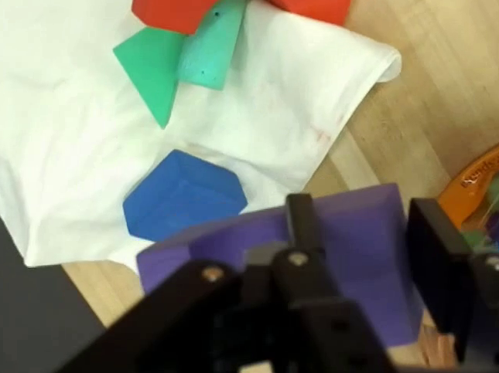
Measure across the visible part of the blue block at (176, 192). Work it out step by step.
Physical span ≈ 9.8 cm
Edge pixels: (123, 210), (233, 173)
Span in the image = √((233 - 123)² + (210 - 173)²) = 116 px
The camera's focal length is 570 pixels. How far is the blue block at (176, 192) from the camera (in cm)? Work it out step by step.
Distance from the camera = focal length · physical span / span in the image = 570 · 9.8 / 116 = 48.2 cm
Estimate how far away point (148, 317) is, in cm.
10.3
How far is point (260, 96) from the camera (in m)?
0.45
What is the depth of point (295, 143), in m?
0.43
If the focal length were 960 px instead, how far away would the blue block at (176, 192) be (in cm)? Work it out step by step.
Distance from the camera = focal length · physical span / span in the image = 960 · 9.8 / 116 = 81.1 cm
